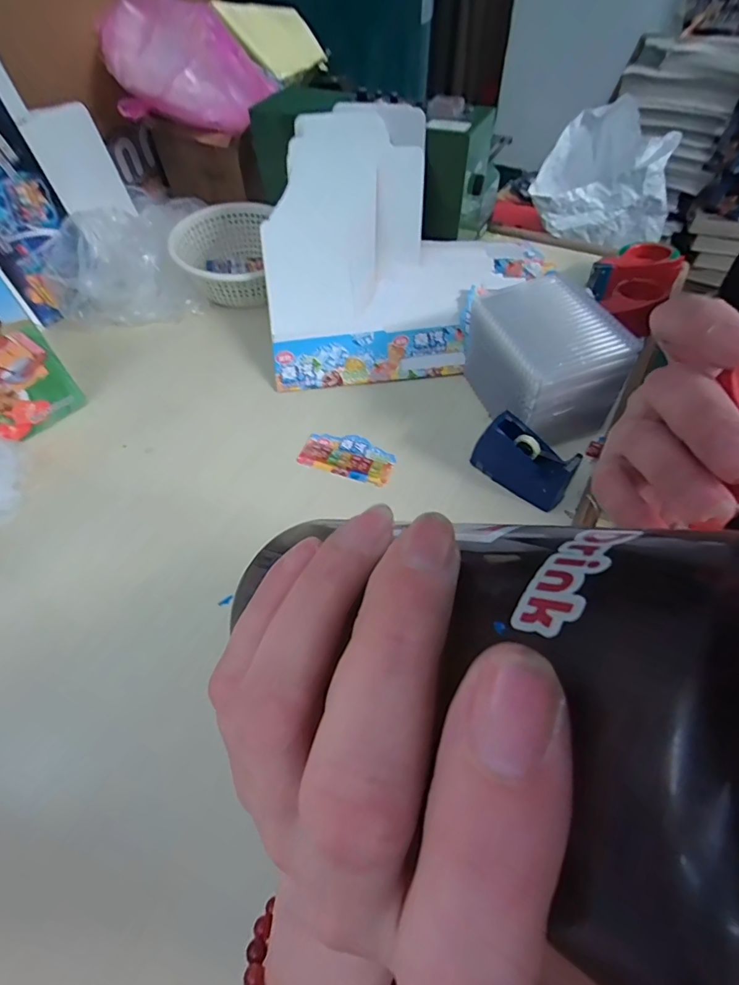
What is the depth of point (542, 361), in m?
0.620
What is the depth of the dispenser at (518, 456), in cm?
64.5
